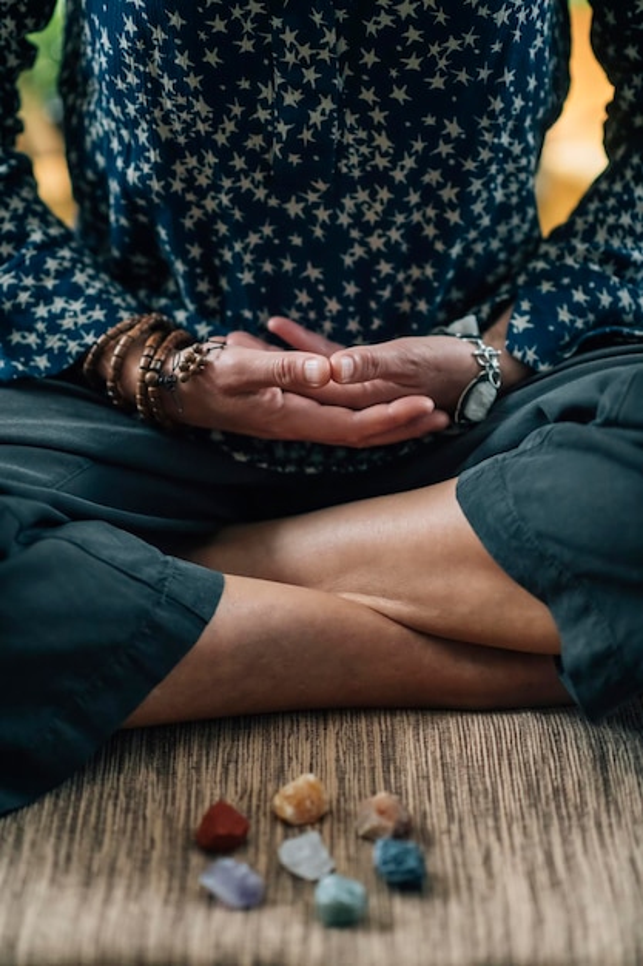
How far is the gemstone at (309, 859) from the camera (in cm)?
74.5
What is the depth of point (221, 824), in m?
0.76
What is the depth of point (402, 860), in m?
0.73
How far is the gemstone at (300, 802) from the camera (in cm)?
78.2
